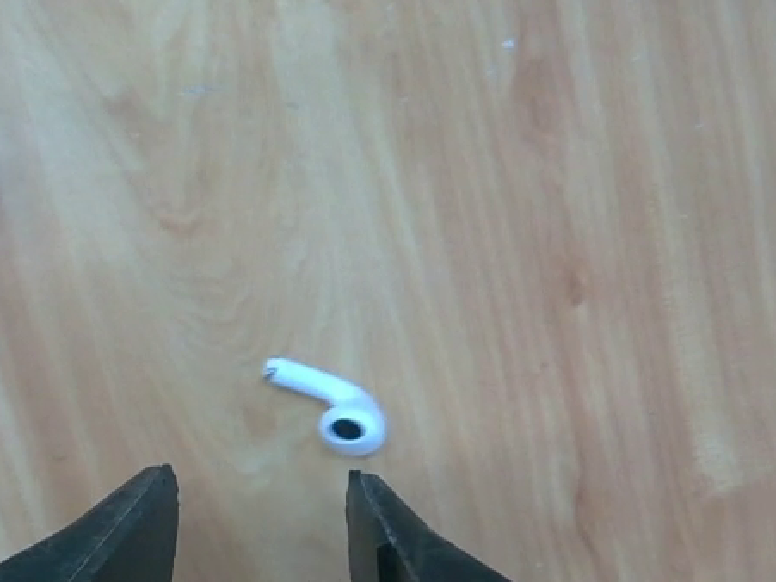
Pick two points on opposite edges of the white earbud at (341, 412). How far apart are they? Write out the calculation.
Physical size ~ 3.0 cm
Edge pixels: (292, 360), (376, 449)
Size in pixels = sqrt((376 - 292)**2 + (449 - 360)**2) = 122 px
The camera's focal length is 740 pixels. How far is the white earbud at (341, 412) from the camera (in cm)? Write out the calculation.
Depth = focal length * physical size / size in pixels = 740 * 3.0 / 122 = 18.2 cm
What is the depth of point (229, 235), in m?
0.170
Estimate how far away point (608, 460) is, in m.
0.197
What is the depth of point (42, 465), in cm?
16.3
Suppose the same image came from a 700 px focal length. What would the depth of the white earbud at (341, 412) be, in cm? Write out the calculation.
Depth = focal length * physical size / size in pixels = 700 * 3.0 / 122 = 17.2 cm
